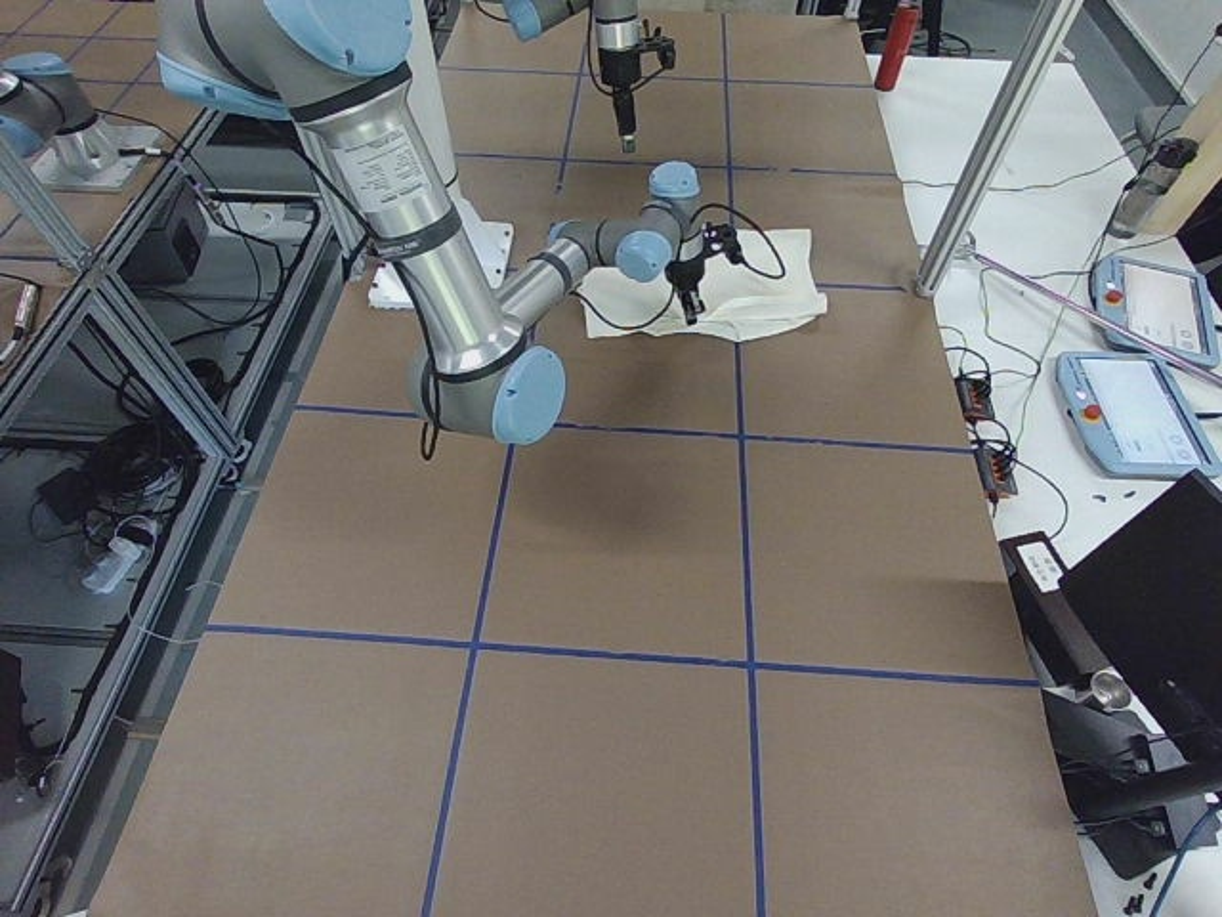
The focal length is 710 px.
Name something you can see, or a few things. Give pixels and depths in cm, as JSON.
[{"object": "aluminium frame post", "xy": [1049, 31], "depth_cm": 101.8}, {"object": "white hook reacher stick", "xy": [972, 247], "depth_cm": 167.0}, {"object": "red cylinder bottle", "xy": [902, 29], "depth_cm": 196.2}, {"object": "aluminium side frame", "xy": [140, 369], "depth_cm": 174.1}]
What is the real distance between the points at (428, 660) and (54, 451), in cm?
176.0
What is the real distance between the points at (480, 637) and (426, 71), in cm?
88.4
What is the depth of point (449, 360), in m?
0.783
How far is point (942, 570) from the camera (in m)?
1.090
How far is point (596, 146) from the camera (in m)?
1.744
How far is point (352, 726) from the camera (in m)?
0.956
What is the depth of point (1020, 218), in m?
1.754
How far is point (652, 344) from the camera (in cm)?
135.9
